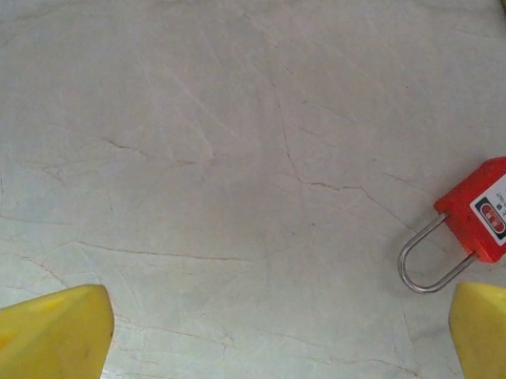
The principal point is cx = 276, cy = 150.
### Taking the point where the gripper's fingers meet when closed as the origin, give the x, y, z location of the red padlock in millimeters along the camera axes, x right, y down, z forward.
(114, -6, 122)

